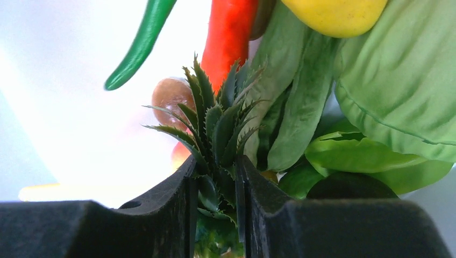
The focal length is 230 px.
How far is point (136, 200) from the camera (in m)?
0.077
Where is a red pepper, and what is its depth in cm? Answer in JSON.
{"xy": [233, 13], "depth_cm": 12.5}
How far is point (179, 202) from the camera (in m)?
0.078
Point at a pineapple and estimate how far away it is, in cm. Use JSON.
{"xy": [214, 143], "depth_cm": 12.2}
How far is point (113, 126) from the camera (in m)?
0.280
